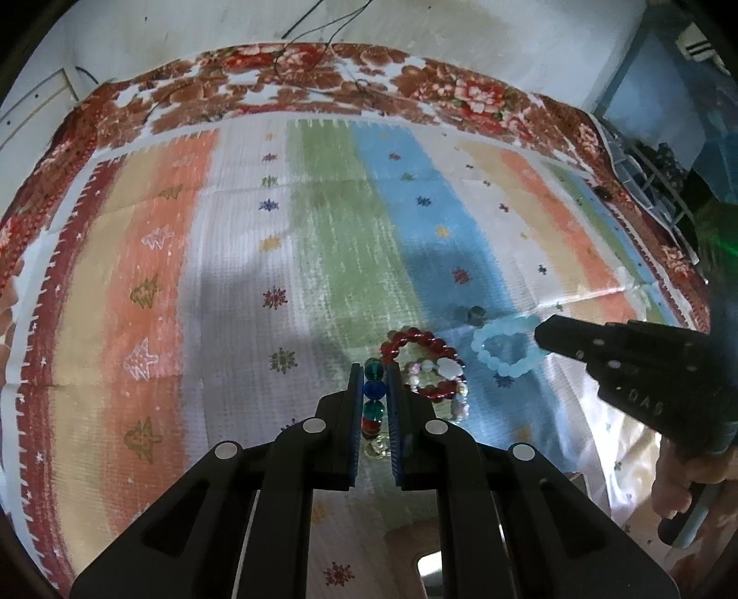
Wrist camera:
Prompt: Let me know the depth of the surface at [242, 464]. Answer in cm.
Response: ~6.3 centimetres.

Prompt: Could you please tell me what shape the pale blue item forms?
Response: A ring

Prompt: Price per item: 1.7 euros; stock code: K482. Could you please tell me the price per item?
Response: 1.7 euros

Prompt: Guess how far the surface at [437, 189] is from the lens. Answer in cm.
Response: ~36.2 centimetres.

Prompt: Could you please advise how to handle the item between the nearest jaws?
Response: Gently, without pulling hard

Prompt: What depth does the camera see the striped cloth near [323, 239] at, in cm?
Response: ~27.4 centimetres.

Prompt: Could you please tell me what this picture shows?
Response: Two black grippers, one of them held by a hand, are working with beaded bracelets over a colourful striped cloth.

